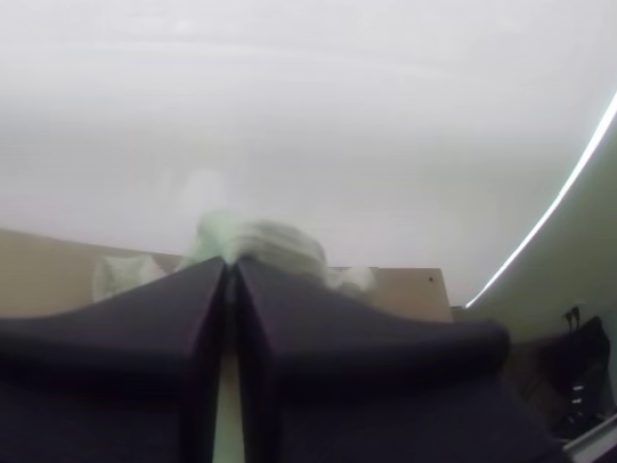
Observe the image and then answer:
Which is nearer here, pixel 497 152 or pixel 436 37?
pixel 436 37

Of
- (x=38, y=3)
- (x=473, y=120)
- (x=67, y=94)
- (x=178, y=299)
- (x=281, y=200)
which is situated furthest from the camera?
(x=281, y=200)

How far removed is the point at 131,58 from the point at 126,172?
193 millimetres

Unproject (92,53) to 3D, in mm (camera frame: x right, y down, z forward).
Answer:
(-254, -209, 380)

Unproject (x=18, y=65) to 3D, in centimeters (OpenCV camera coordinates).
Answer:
(-37.4, -20.7, 37.4)

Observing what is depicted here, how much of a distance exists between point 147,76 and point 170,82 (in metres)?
0.030

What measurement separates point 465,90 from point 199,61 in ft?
1.127

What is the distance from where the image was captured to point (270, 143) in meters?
0.509

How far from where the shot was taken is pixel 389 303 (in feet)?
1.704

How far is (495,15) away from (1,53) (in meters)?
0.636

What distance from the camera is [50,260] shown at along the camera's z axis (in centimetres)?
45.6

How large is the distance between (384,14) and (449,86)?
0.445ft

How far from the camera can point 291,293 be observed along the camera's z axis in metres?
0.071

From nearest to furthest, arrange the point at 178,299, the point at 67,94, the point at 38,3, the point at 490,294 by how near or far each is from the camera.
the point at 178,299, the point at 38,3, the point at 67,94, the point at 490,294

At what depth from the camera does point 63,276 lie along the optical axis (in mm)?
449

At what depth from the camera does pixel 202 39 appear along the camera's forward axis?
387mm

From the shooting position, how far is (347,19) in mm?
384

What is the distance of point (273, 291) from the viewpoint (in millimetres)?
72

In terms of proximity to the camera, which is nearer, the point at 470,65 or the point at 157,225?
the point at 470,65

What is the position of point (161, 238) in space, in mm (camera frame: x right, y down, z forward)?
(-257, 18, 660)

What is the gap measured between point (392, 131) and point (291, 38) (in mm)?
191

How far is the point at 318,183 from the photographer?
572 mm

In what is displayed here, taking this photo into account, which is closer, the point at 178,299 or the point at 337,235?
the point at 178,299
